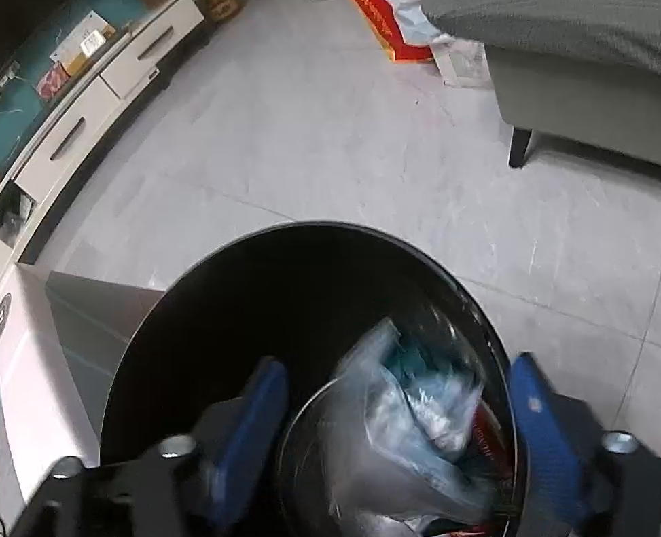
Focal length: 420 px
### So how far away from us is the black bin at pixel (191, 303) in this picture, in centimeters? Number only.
24.8

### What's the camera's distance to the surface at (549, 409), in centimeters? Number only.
8.0

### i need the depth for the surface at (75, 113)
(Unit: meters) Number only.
1.557

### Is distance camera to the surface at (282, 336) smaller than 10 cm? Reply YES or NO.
NO

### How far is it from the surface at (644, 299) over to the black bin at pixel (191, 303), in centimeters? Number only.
57.4

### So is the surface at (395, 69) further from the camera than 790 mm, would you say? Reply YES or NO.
YES

